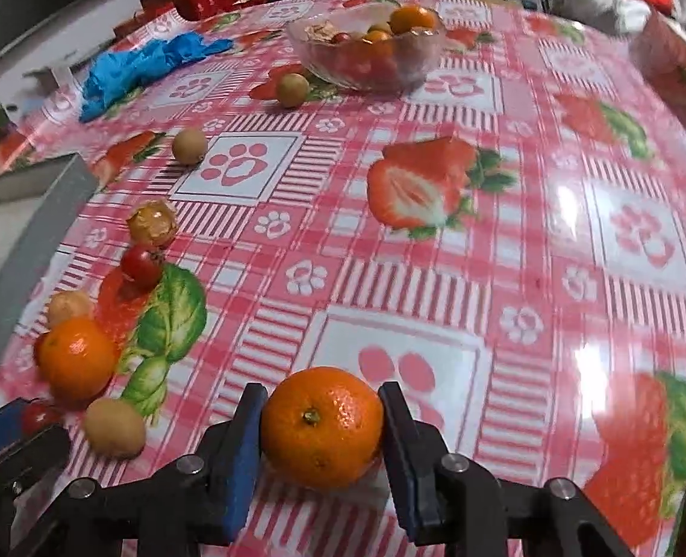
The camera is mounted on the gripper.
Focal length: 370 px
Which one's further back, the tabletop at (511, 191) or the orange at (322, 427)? The tabletop
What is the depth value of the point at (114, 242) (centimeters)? Approximately 20.3 centimeters
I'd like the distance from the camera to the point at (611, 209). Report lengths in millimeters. Approximately 170 millimeters
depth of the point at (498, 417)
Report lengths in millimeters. Approximately 121 millimeters
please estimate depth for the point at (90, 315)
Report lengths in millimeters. Approximately 168 millimeters
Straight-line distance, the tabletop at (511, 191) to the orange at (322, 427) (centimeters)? Approximately 15.8 centimeters
